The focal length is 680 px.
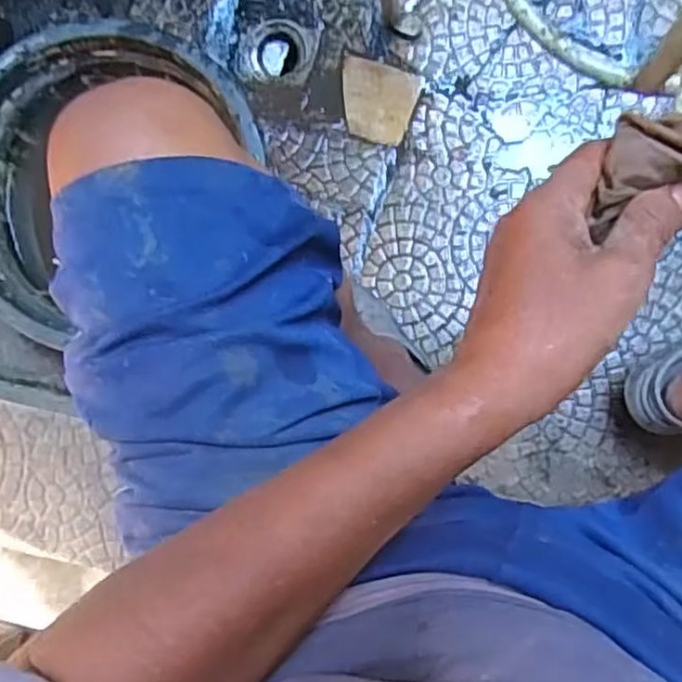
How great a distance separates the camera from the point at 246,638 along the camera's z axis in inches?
10.81

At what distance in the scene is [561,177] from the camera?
11.98 inches

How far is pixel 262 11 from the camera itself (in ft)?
3.064

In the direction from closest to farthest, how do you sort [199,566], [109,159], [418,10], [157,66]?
[199,566]
[109,159]
[157,66]
[418,10]

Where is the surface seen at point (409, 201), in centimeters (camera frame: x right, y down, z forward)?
(8.9, -17.7, 89.1)

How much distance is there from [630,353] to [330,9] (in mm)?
585

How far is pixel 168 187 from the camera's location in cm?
41.1

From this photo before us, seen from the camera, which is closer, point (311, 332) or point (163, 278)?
point (163, 278)

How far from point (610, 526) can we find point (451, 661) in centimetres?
18.6

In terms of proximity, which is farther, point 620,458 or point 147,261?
point 620,458

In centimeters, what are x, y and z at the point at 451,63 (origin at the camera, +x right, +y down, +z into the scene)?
(14.2, -35.2, 89.2)

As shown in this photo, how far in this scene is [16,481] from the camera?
0.804 meters

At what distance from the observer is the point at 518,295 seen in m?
0.289

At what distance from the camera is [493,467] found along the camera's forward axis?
845 mm

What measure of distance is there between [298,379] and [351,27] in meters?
0.656

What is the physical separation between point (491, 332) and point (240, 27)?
789 mm

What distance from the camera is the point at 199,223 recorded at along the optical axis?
1.353ft

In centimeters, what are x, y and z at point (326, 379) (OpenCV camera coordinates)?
(-0.9, 2.5, 42.8)

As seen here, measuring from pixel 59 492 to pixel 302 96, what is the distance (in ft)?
1.902

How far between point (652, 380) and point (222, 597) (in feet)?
1.963

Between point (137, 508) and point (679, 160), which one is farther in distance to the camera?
point (137, 508)

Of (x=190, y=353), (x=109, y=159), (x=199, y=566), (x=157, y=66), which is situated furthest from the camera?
(x=157, y=66)

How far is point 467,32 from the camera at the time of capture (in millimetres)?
888
